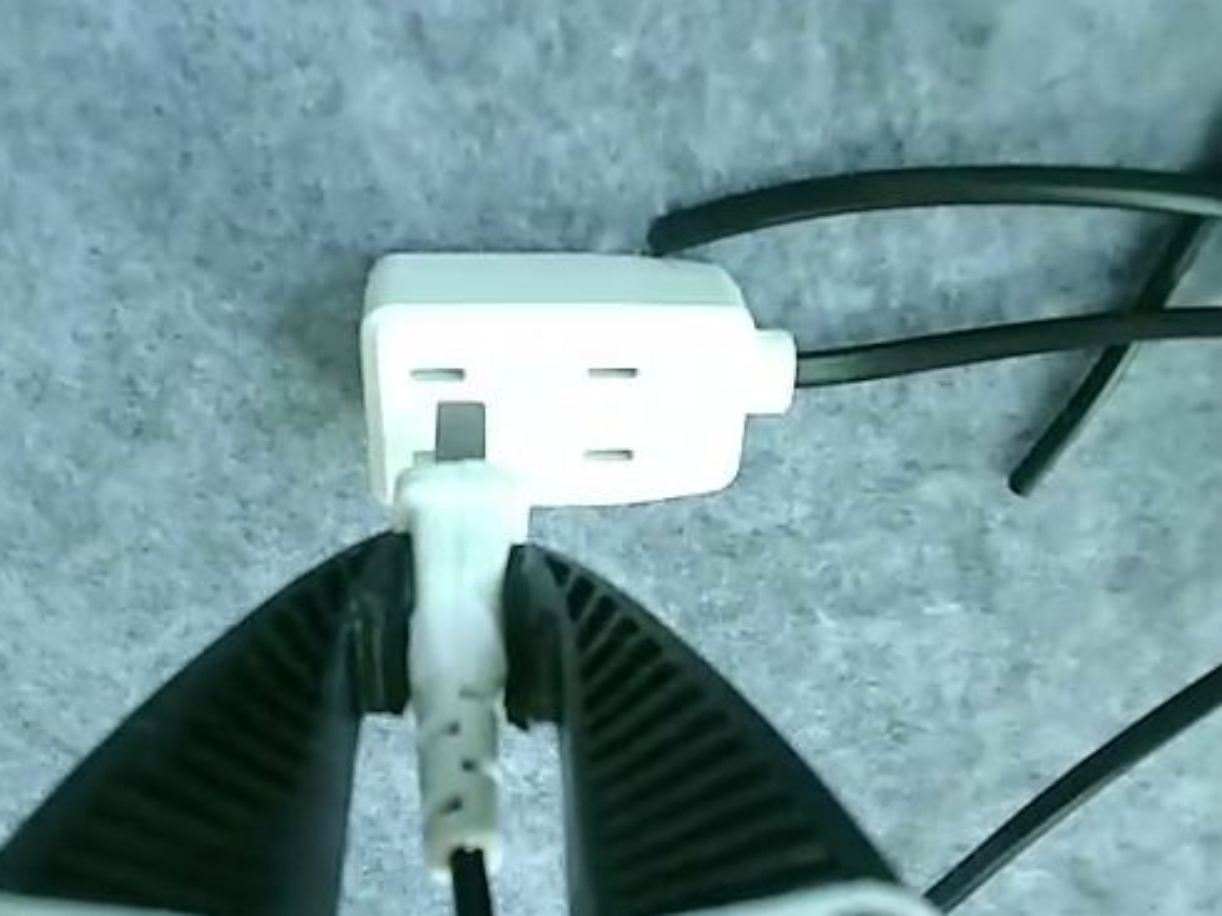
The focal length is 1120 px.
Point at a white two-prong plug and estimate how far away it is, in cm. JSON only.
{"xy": [456, 606], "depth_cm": 12.3}
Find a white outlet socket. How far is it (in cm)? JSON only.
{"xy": [566, 382], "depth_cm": 14.1}
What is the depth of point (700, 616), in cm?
18.3
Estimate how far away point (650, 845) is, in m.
0.085
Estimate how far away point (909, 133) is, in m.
0.146
